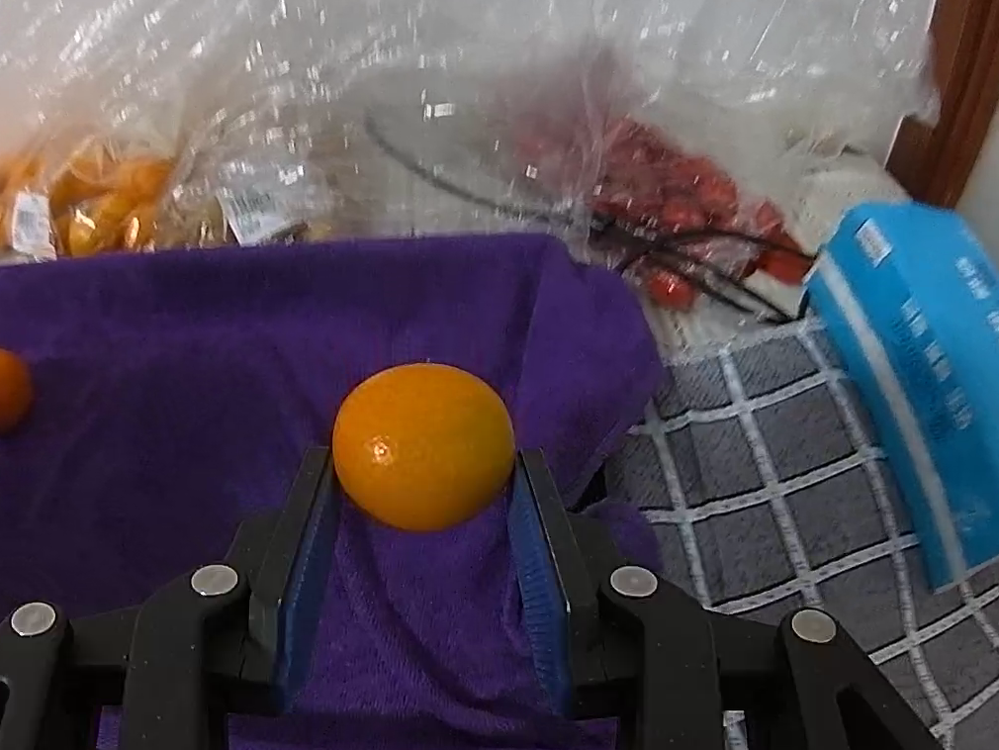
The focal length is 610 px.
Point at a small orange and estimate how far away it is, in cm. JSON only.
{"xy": [420, 443], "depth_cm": 10.2}
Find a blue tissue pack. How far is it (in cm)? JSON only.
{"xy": [937, 390], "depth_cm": 16.0}
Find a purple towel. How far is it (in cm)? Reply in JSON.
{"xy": [184, 377], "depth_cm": 25.5}
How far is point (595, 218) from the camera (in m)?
0.273
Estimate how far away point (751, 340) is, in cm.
23.6
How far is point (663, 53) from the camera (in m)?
0.306
